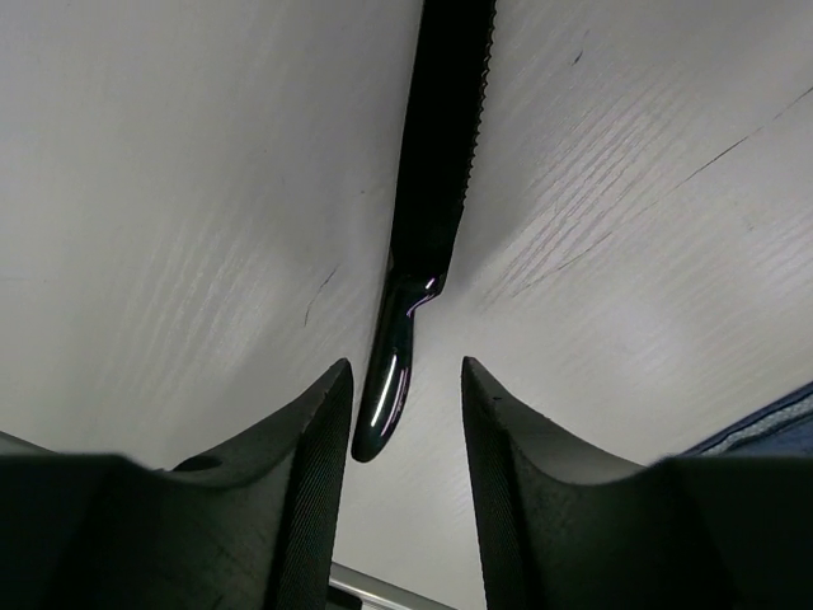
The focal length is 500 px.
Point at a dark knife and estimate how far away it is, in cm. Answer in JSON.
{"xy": [450, 69], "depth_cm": 11.6}
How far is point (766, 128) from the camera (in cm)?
12.0
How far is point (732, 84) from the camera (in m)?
0.11
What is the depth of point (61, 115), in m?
0.14
